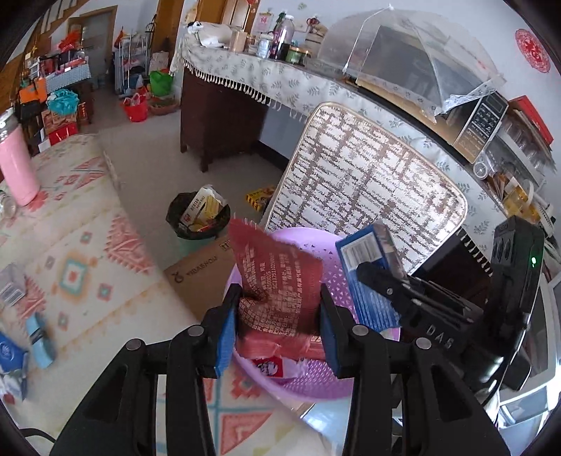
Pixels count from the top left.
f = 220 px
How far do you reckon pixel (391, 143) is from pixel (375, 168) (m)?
0.066 m.
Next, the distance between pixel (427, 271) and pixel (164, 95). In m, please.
3.260 m.
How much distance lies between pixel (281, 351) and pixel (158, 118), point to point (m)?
2.637 m.
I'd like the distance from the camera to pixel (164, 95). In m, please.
2.019 m.
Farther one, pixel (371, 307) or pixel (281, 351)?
Pixel (371, 307).
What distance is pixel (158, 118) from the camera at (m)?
1.902 m.
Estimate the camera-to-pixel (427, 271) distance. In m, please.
1.182 m.
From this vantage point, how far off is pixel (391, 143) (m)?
0.377 m.
